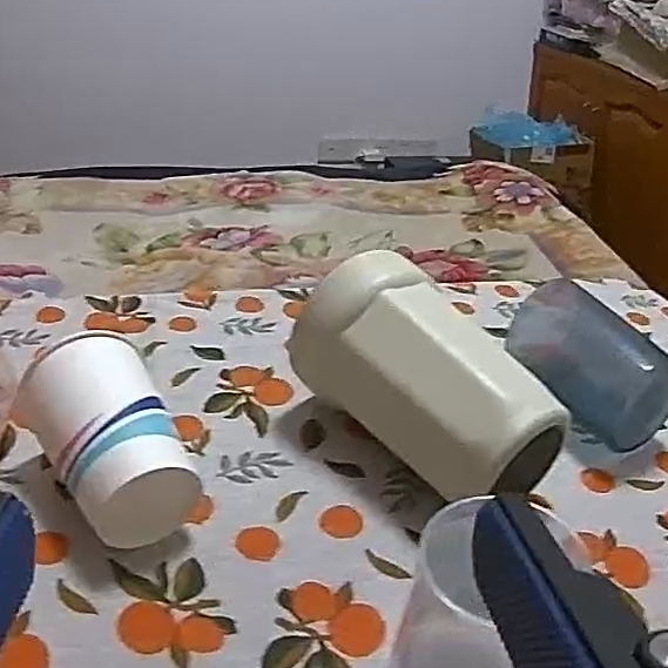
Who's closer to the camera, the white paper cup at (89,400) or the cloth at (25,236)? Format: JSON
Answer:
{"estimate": "white paper cup"}
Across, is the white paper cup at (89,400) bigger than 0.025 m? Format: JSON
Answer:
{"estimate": true}
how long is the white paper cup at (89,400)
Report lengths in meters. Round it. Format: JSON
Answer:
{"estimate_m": 0.10}
